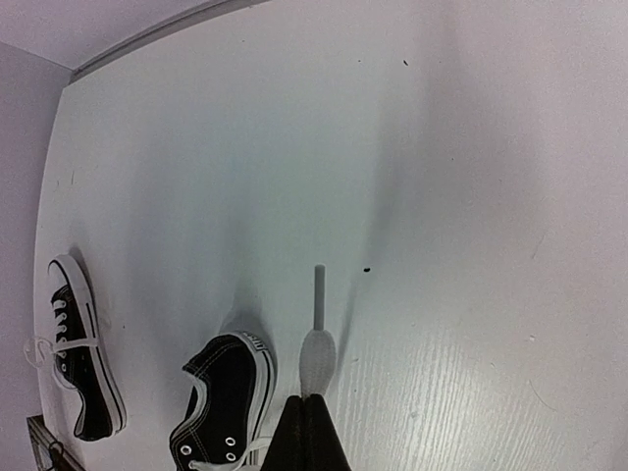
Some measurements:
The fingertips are fourteen centimetres off the floor.
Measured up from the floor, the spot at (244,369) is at three centimetres.
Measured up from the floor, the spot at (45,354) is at seven centimetres.
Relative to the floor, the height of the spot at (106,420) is three centimetres.
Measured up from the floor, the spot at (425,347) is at zero centimetres.
